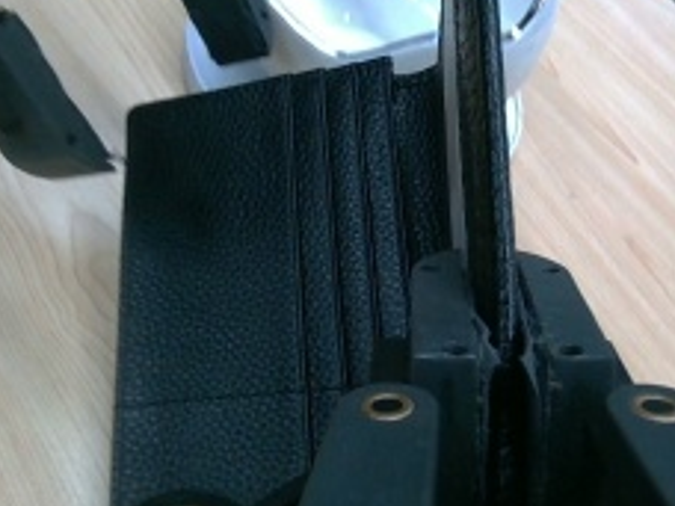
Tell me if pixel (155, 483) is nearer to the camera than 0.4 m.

Yes.

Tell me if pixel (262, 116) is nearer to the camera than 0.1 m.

No.

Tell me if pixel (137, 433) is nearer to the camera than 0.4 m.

Yes.

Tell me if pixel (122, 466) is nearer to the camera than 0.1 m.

No.

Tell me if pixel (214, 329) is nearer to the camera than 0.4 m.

Yes.

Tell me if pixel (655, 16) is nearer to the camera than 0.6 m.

Yes.

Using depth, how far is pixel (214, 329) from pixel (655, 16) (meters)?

0.43 m.

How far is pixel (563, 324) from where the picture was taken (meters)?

0.08 m.

